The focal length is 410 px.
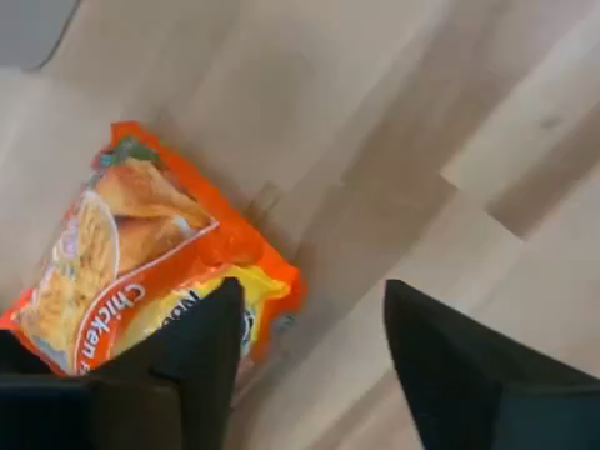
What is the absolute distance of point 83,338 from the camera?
0.17 metres

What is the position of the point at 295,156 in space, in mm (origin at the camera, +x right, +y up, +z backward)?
(-2, 30, -180)

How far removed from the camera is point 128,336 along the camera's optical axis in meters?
0.17

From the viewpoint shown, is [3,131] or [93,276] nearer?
[93,276]

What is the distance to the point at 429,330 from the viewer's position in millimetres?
80

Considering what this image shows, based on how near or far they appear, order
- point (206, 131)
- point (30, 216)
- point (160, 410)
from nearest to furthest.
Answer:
1. point (160, 410)
2. point (206, 131)
3. point (30, 216)

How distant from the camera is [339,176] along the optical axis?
0.18 meters

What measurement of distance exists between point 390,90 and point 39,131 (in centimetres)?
17.4

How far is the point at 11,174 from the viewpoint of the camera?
0.686 ft

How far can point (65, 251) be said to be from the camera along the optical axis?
6.70 inches

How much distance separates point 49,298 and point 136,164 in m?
0.07

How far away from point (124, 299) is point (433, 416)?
0.13m

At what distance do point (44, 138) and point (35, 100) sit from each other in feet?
0.06

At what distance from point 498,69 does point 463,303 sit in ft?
0.32

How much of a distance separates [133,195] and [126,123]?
0.04 metres

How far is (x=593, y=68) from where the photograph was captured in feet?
0.51

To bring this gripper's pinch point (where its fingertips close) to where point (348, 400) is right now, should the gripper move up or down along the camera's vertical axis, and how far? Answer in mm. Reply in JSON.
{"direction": "down", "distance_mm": 66}

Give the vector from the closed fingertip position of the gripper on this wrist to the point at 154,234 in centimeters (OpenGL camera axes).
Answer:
(-6.4, 1.6, -5.2)

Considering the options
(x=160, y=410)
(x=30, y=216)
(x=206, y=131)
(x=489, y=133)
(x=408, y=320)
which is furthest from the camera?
(x=30, y=216)

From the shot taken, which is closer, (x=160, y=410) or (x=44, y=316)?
(x=160, y=410)

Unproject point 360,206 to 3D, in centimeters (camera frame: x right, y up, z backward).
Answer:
(2.6, 0.8, -17.9)

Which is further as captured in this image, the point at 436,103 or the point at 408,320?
the point at 436,103

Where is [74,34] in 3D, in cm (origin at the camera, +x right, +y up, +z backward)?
(-10.8, 9.1, -18.8)

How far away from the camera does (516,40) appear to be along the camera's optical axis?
6.18 inches

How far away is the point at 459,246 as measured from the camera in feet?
0.57

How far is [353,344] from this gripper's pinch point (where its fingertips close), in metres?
0.09

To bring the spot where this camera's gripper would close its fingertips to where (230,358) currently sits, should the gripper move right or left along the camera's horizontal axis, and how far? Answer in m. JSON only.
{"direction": "left", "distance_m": 0.020}
